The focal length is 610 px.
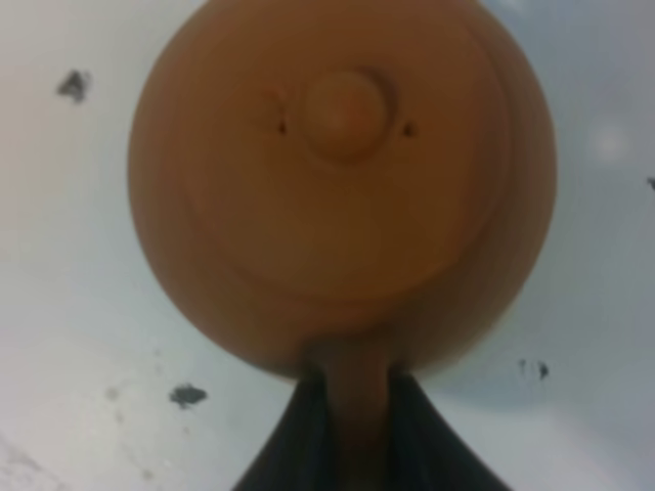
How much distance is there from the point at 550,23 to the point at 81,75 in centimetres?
14.8

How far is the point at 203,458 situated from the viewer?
0.633 feet

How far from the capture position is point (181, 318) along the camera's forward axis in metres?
0.192

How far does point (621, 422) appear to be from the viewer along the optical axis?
19.8 cm

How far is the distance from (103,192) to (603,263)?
0.520ft

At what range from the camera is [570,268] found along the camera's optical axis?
19.8 cm

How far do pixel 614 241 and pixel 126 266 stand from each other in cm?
15.4

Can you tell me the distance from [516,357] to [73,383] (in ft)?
0.454

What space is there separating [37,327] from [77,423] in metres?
0.032

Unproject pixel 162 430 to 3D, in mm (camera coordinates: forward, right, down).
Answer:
(192, -51, 56)

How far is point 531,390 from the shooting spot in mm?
197

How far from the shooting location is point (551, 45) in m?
0.198

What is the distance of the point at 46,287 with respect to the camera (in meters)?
0.191

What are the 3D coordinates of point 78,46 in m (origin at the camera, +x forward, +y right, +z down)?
(0.192, -0.076, -0.062)

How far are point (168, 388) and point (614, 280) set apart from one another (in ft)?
0.475

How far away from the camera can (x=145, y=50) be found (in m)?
0.193

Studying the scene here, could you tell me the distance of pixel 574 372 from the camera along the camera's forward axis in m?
0.197

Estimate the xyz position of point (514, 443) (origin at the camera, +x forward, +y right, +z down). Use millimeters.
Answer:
(196, 59, 62)
